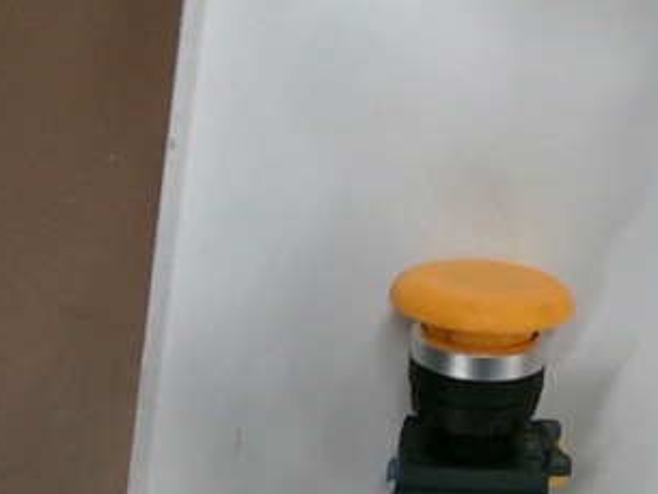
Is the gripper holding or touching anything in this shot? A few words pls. No gripper contact visible
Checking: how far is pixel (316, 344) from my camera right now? 20.2 cm.
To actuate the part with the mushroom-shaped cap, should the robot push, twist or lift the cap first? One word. Push
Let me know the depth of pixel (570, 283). 19.5 cm.
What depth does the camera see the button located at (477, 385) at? 18.0 cm.
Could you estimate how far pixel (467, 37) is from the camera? 18.7 cm.
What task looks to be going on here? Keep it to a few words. Unclear, maybe pressing or picking the button
